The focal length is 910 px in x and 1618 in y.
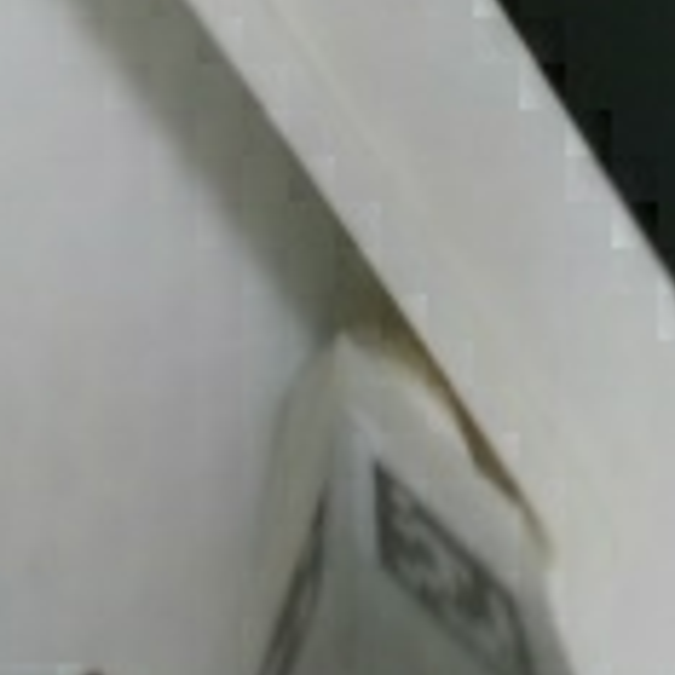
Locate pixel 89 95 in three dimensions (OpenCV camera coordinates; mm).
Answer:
(-38, -21, 145)

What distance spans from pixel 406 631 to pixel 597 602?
0.059 metres

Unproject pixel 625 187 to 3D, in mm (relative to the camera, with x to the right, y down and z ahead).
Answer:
(49, -14, 151)

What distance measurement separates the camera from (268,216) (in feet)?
0.483

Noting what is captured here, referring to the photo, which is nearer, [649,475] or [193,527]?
[649,475]

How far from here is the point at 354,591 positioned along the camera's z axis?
7.9 centimetres

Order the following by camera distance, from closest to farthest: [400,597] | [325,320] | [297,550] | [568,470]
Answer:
1. [400,597]
2. [297,550]
3. [568,470]
4. [325,320]

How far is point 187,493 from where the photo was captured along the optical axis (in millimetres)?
153

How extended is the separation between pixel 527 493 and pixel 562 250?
0.79 inches

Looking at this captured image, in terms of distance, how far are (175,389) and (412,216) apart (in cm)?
4.8

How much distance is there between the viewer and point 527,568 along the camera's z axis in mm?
114

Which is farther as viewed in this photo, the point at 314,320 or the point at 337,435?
the point at 314,320

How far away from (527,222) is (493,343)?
0.011m

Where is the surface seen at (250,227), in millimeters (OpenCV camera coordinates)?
(-14, -10, 147)

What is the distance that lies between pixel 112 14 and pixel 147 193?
0.016m

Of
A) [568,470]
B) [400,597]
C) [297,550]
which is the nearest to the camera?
[400,597]

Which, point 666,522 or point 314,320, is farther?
point 314,320

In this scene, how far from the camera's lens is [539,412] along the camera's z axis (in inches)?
4.97

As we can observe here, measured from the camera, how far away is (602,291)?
0.124 m

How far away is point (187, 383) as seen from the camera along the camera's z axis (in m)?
0.150

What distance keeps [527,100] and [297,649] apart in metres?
0.056

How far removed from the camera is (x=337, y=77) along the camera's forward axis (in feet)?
0.394

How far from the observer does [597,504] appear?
12.8 cm
